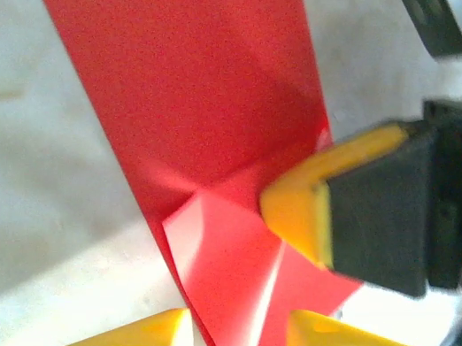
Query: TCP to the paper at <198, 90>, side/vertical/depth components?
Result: left by 1.5 centimeters / up by 5.1 centimeters / forward by 6.5 centimeters
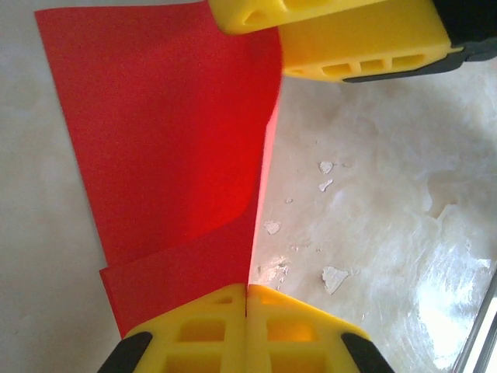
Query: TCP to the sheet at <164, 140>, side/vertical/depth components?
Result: left by 3.3 centimeters / up by 3.5 centimeters / forward by 5.0 centimeters
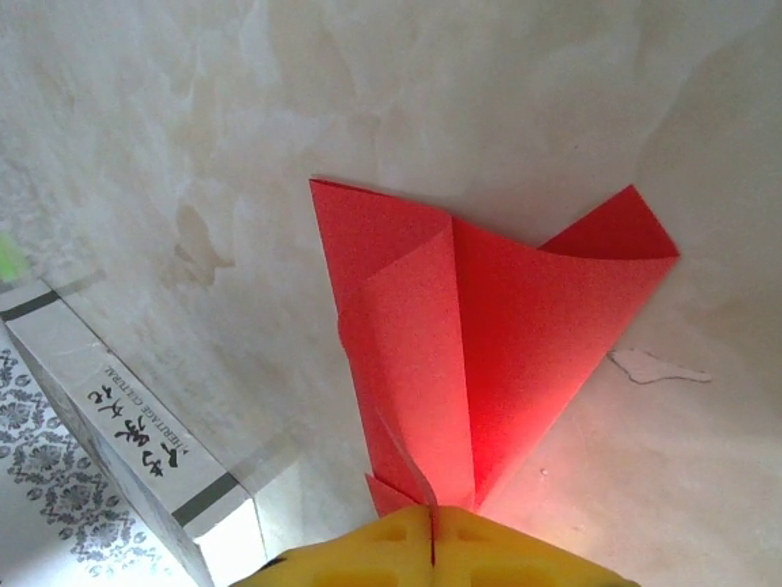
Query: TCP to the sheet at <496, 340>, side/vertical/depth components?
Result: right by 1.3 centimeters / up by 2.7 centimeters / forward by 2.1 centimeters
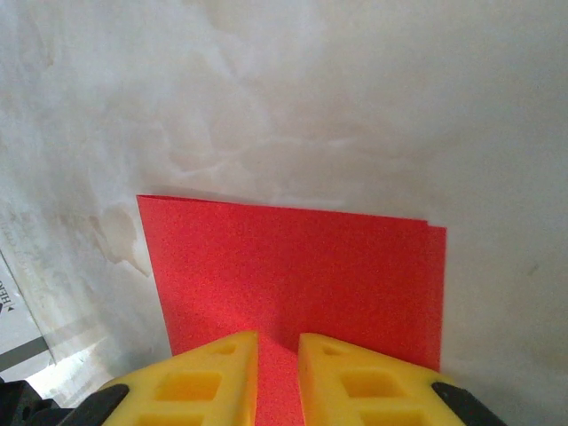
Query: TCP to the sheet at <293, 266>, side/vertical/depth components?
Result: right by 0.2 centimeters / up by 2.3 centimeters / forward by 0.4 centimeters
